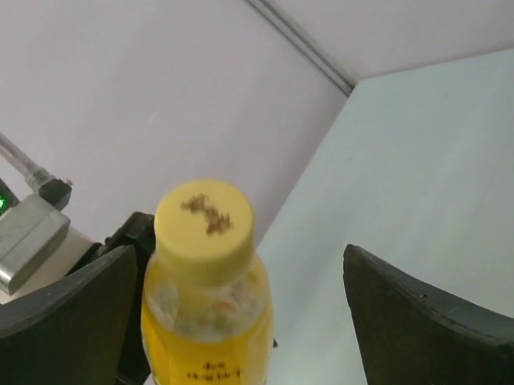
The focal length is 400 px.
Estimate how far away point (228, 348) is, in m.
0.149
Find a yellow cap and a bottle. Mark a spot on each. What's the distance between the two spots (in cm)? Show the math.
Yellow cap: pixel (204, 216), depth ≈ 11.7 cm
Bottle: pixel (207, 316), depth ≈ 13.8 cm
Gap across the image ≈ 3.5 cm
Depth gap = 13.8 - 11.7 = 2.1 cm
Straight-line distance = √(gap across the image² + depth gap²) = √(3.5² + 2.1²) = 4.1 cm
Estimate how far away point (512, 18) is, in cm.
54.4
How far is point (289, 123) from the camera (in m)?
0.914
